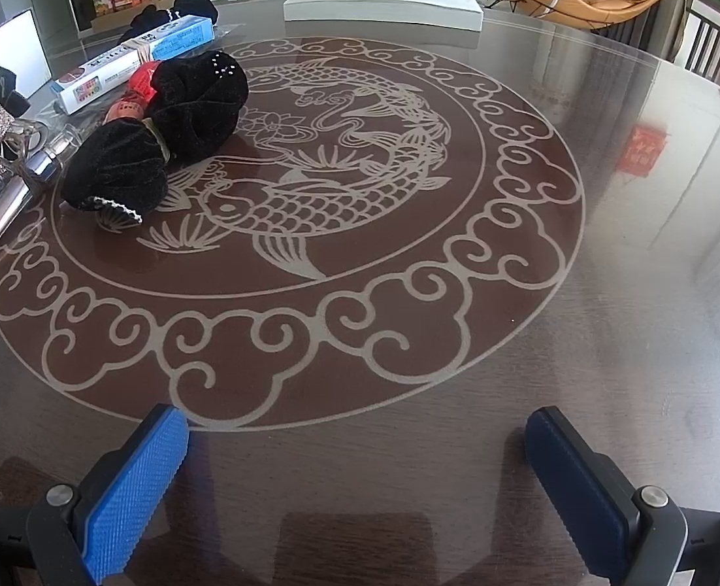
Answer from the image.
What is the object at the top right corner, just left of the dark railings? It looks like part of a tan or orange-brown woven basket or bowl.
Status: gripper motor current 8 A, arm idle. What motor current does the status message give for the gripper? The gripper motor current is 8 A.
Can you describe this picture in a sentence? A gripper with two blue-padded fingers is over a dark, shiny table decorated with fish and swirls, with black fabric items, a small box and other things near the far left.
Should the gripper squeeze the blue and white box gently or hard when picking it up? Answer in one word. Gently
At what distance from the camera does the point at 318,177 appear, in centimeters? Return JSON. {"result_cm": 18.0}
Is the scrunchie at 164,138 more in the foreground than the point at 610,34? Return JSON. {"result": true}
